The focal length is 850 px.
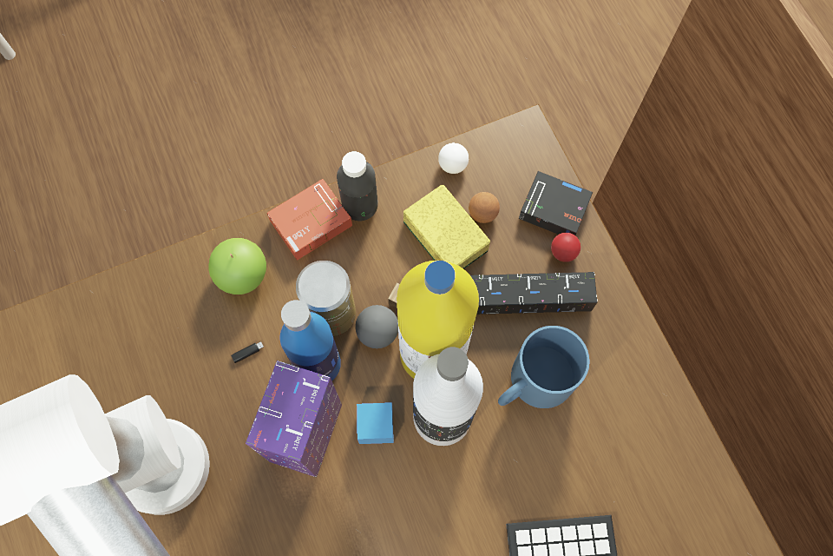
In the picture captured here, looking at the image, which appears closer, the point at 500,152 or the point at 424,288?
the point at 424,288

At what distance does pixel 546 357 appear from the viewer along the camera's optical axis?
44.03 inches

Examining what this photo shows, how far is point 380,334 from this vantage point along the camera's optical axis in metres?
1.079

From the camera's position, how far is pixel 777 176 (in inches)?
45.07

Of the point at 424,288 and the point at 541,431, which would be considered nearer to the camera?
the point at 424,288

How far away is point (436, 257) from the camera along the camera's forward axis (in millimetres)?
1147

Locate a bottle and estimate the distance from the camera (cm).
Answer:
[435, 312], 86.3 cm

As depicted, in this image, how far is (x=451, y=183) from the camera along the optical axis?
1.204m

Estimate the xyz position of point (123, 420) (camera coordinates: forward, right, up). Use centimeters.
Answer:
(87.1, -30.1, -14.6)

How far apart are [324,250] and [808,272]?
666 mm

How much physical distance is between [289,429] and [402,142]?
3.958ft

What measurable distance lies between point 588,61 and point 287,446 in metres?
1.492

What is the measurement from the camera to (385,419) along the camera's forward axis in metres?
1.051

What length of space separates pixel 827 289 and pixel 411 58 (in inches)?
49.05

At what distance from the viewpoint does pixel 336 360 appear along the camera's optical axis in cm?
106.4

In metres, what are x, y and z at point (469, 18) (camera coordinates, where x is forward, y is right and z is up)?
(2.135, 0.135, 0.653)

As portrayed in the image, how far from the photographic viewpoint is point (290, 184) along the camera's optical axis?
78.09 inches

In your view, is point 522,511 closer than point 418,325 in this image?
No
